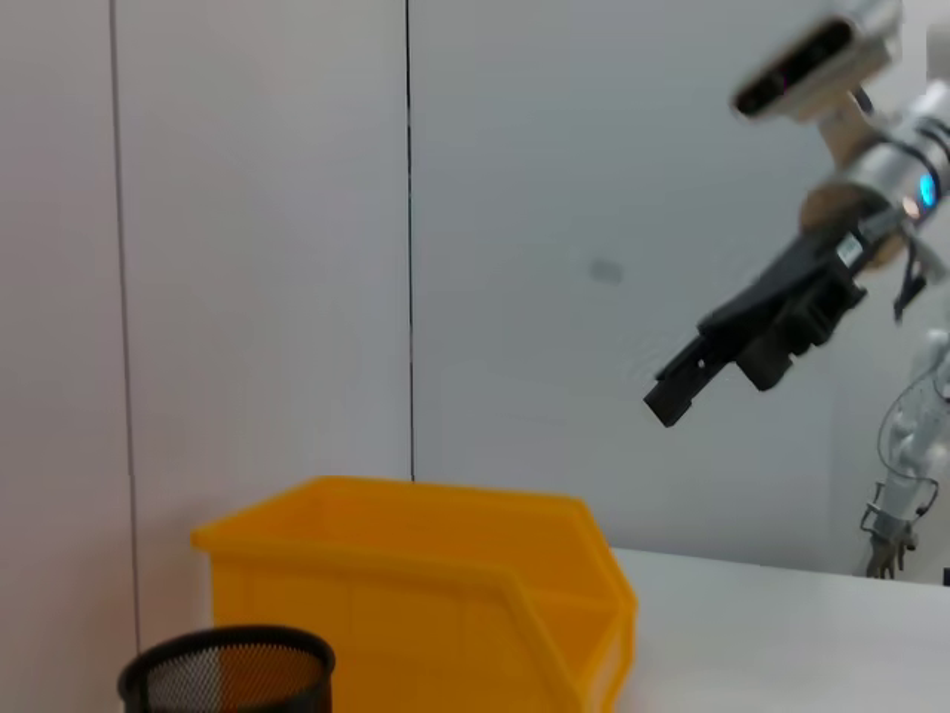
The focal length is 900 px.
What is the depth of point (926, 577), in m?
2.046
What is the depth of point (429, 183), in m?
0.901
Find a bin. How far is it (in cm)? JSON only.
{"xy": [429, 596], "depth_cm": 44.2}
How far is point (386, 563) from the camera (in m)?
0.447
